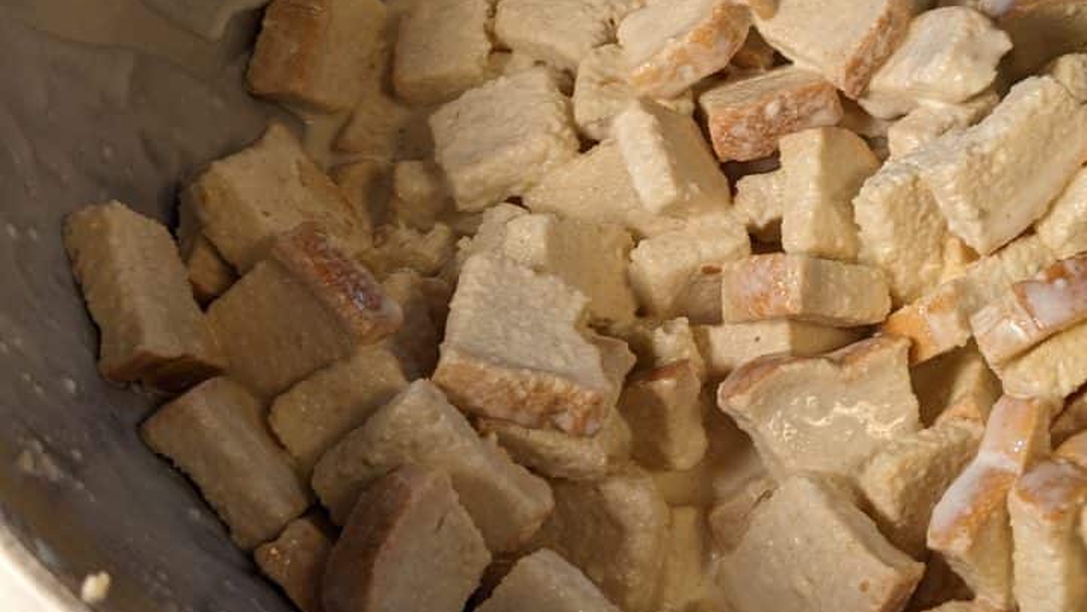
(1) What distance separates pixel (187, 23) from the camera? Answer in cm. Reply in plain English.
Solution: The camera is separated from pixel (187, 23) by 36.7 centimetres.
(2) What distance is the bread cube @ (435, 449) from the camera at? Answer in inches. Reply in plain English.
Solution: Relative to the camera, the bread cube @ (435, 449) sits at a depth of 12.8 inches.
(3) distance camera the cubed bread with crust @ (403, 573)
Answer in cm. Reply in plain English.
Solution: The cubed bread with crust @ (403, 573) lies at roughly 31.4 centimetres from the camera.
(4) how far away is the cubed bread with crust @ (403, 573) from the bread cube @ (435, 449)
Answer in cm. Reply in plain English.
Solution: distance from the bread cube @ (435, 449) to the cubed bread with crust @ (403, 573) is roughly 2.0 centimetres
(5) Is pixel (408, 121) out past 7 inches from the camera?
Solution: Yes.
